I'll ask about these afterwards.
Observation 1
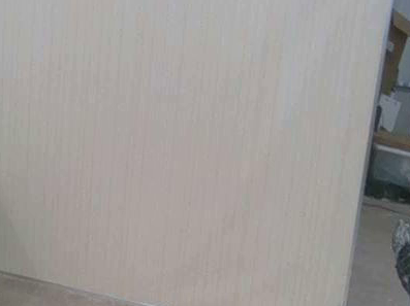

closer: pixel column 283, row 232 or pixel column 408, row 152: pixel column 283, row 232
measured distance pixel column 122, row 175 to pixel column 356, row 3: 2.4 feet
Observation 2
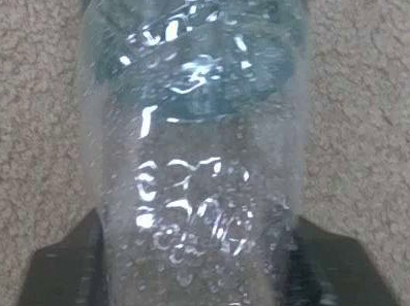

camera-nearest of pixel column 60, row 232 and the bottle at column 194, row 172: the bottle at column 194, row 172
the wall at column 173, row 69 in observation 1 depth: 4.8 feet
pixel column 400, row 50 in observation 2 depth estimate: 0.6 feet
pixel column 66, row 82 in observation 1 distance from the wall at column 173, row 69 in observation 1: 1.1 feet
